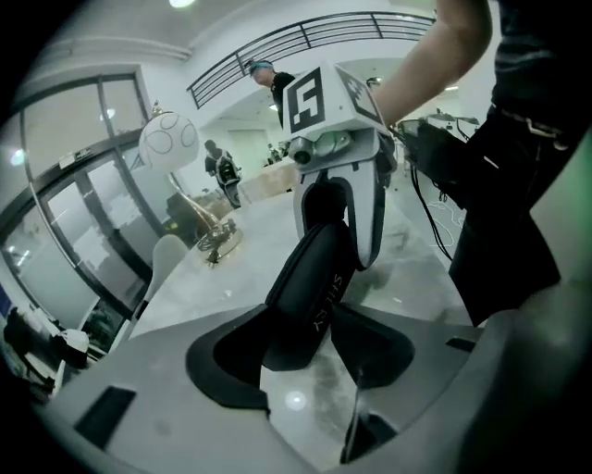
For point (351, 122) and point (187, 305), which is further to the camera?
point (187, 305)

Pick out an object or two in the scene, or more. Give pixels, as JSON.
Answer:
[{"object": "glasses case", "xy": [311, 287]}]

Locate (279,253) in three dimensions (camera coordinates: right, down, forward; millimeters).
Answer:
(-39, 34, 276)

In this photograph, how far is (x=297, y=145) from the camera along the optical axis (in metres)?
0.126

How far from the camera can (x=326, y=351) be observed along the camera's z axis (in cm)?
12.4

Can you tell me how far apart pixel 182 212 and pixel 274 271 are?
2633mm

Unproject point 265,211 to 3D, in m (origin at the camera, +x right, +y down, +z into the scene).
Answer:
(-0.121, -0.088, 0.482)

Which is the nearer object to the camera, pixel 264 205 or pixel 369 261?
pixel 369 261

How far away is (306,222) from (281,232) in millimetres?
174

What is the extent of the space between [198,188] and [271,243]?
3.319m

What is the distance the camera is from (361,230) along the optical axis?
0.115m

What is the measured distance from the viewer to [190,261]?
37.5cm

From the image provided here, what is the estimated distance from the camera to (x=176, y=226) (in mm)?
1950

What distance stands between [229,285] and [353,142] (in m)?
0.289

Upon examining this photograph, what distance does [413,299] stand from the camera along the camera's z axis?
5.23 inches

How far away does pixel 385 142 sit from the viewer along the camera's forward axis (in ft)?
0.336

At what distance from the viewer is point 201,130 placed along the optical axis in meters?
2.534

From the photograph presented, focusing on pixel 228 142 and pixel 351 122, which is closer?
pixel 351 122
